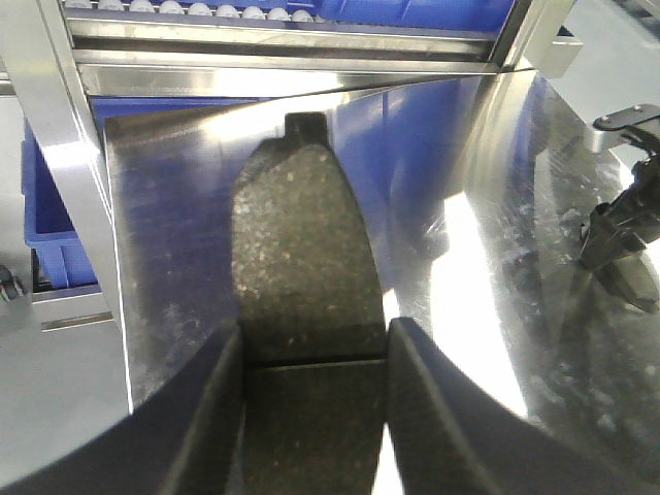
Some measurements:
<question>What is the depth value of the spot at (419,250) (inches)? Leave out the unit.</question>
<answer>20.5</answer>
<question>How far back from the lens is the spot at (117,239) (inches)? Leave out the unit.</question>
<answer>19.1</answer>
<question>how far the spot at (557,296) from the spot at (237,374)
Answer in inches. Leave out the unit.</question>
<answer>18.6</answer>
